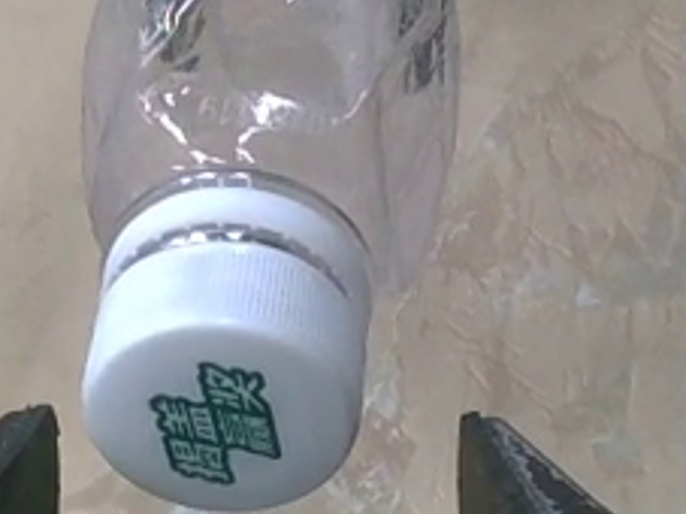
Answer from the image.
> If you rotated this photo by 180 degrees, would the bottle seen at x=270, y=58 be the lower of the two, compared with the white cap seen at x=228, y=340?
yes
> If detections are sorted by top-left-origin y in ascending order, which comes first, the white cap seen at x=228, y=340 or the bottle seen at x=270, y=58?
the bottle
